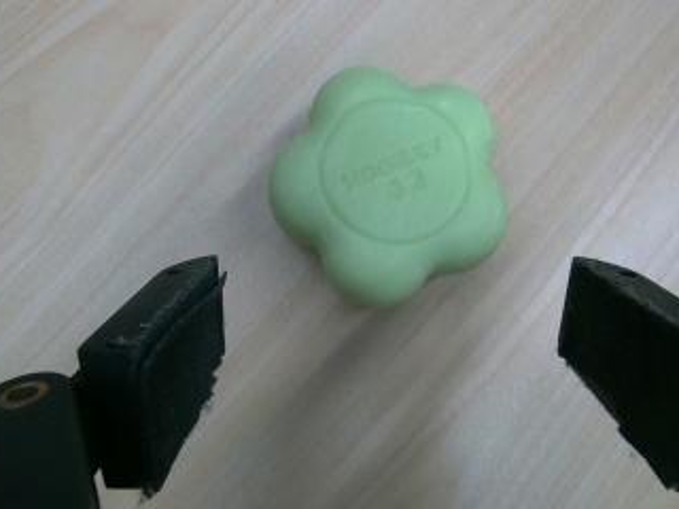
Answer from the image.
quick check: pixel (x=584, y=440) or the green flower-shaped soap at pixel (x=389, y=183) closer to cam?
The green flower-shaped soap at pixel (x=389, y=183).

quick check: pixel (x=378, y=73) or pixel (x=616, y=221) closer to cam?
Pixel (x=378, y=73).

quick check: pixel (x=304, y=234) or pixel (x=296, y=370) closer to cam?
Pixel (x=304, y=234).

